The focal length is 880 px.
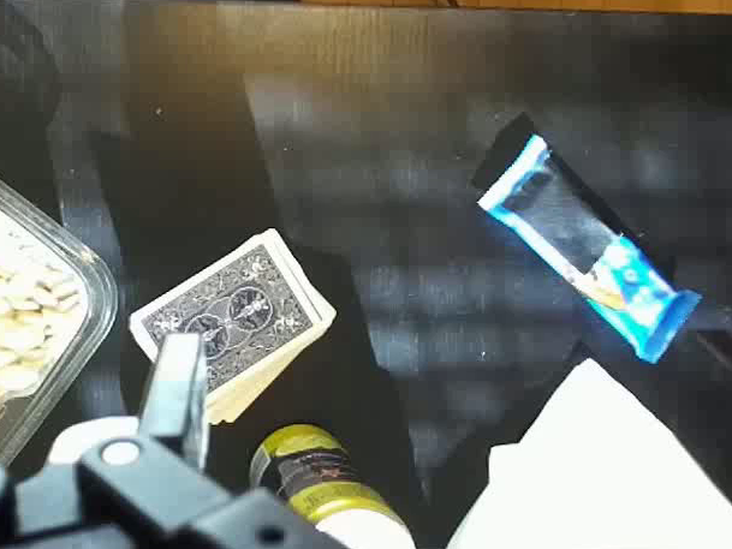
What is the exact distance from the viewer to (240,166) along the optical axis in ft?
1.579

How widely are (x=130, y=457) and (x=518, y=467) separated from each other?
448 millimetres

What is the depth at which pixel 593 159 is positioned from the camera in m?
0.528

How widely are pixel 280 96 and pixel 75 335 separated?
6.76 inches

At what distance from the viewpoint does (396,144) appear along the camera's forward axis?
1.642ft

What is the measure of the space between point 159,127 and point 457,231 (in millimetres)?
178

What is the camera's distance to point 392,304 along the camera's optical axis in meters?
0.509

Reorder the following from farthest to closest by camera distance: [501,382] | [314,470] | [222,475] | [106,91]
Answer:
[501,382]
[222,475]
[106,91]
[314,470]

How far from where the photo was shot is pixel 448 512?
529 millimetres

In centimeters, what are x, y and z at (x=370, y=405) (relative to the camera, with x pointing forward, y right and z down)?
(51.2, 0.2, 7.5)

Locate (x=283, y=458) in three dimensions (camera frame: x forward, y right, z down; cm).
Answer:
(44.5, -4.2, 9.3)

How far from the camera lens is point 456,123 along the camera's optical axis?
19.99 inches

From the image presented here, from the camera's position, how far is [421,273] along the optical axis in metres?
0.511

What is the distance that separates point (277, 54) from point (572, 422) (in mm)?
275

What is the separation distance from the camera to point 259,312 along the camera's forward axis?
1.582ft

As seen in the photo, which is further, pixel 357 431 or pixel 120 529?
pixel 357 431

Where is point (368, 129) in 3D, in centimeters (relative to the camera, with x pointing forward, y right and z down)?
(49.6, 0.1, -8.2)

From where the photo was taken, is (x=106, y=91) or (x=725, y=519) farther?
(x=725, y=519)

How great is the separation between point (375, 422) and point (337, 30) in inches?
8.79

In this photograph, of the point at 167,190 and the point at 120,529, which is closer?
the point at 120,529

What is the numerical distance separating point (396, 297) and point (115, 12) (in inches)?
8.67

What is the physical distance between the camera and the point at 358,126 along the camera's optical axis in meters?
0.495

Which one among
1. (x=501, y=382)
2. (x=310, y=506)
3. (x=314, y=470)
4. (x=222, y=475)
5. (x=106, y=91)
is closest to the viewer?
(x=310, y=506)
